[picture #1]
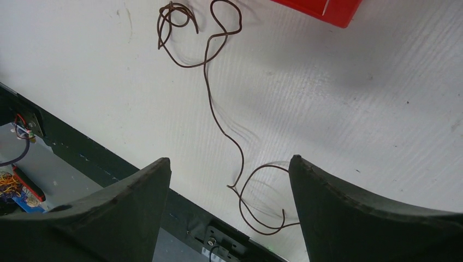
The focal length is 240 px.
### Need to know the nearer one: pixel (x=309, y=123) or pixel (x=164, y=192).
pixel (x=164, y=192)

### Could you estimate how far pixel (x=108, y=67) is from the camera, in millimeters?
299 mm

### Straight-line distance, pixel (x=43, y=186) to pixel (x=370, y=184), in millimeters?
879 mm

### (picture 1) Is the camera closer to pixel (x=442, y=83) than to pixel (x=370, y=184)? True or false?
true

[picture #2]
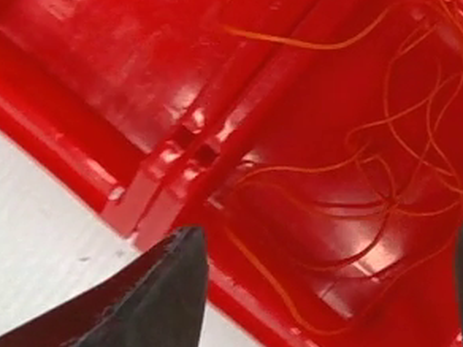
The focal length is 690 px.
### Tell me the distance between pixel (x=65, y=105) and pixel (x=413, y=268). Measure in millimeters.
168 mm

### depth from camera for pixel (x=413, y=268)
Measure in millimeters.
305 mm

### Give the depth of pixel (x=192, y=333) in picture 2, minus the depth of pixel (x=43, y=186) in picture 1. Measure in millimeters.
-587 mm

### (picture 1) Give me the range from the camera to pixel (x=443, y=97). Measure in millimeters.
153 mm

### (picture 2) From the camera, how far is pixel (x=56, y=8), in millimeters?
318 mm

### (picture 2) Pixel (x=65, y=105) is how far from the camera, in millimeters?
304 mm

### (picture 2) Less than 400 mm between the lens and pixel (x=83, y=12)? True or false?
true

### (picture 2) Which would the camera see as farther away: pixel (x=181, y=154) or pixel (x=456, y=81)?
pixel (x=456, y=81)

